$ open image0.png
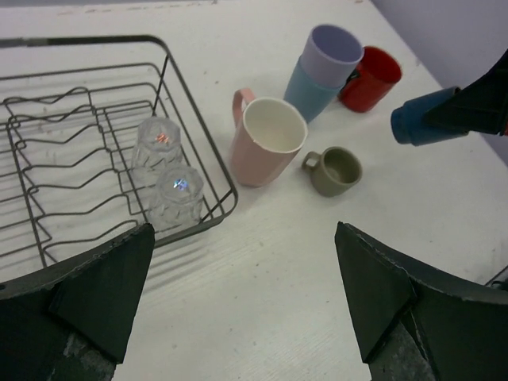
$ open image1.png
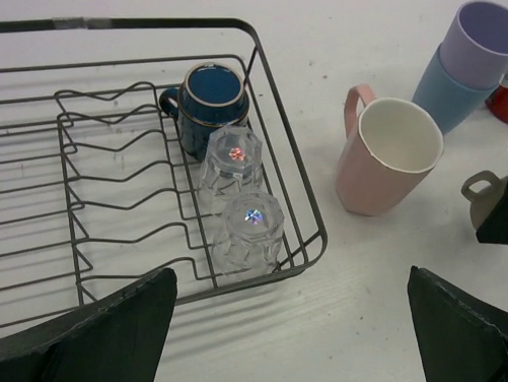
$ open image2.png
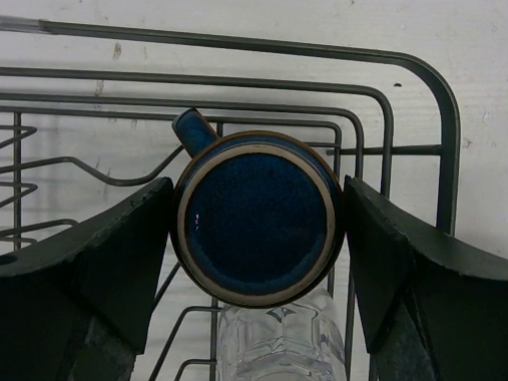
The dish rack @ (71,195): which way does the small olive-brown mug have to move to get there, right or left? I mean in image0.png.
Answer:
left
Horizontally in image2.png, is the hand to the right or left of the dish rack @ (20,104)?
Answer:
right
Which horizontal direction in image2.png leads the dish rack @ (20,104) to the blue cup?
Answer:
right
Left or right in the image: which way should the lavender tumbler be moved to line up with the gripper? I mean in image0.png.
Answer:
left
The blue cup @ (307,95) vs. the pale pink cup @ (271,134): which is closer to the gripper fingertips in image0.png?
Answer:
the pale pink cup
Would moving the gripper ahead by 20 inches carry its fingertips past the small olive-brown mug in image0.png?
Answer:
yes
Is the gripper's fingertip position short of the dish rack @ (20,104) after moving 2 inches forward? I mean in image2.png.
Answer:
yes
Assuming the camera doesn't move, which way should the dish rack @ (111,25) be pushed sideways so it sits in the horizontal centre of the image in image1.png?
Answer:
right
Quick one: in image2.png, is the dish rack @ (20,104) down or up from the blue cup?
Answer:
up
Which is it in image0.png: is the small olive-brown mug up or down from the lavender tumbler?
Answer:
down
